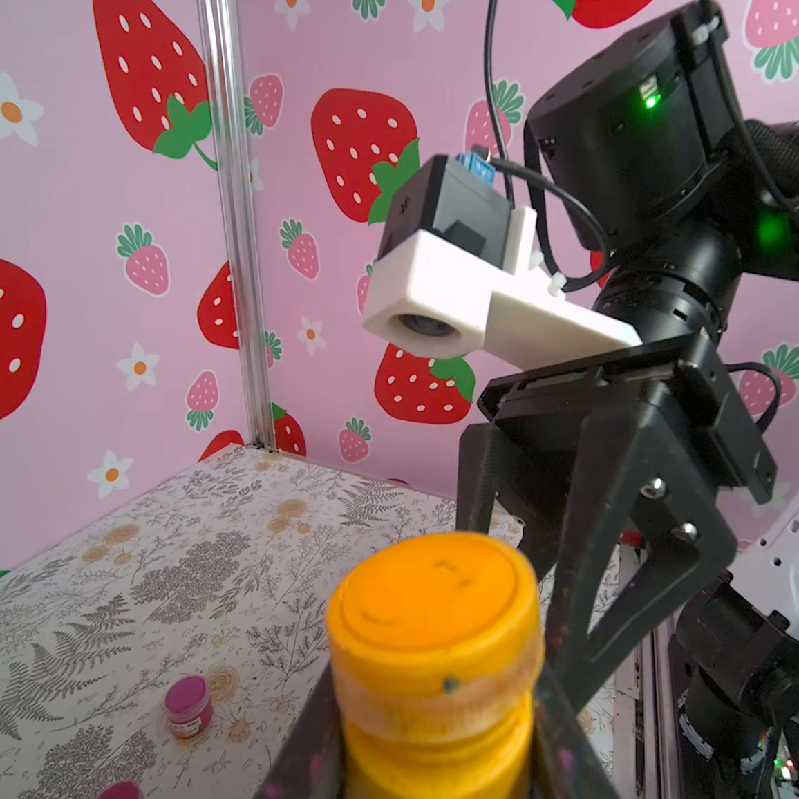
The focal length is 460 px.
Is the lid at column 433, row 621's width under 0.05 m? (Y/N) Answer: Y
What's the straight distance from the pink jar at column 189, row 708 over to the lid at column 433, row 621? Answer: 0.445 m
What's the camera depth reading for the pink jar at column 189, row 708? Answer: 0.389 m
